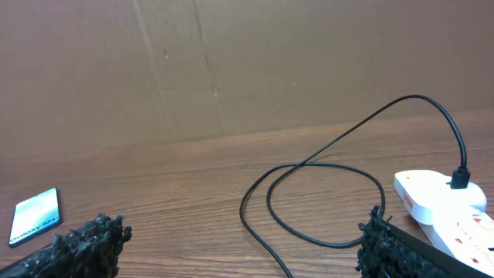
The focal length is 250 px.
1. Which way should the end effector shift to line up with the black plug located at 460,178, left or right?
Right
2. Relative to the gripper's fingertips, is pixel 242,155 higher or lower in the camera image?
Higher
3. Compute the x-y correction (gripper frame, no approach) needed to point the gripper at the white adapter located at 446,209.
21.1 centimeters right, 10.5 centimeters down
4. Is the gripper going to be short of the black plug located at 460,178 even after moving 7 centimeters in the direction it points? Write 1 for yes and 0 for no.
1
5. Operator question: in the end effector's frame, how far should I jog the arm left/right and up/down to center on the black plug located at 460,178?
22.7 centimeters right, 7.7 centimeters down
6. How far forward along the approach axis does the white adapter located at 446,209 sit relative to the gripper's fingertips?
13.5 centimeters
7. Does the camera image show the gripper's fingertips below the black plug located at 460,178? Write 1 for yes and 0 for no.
1
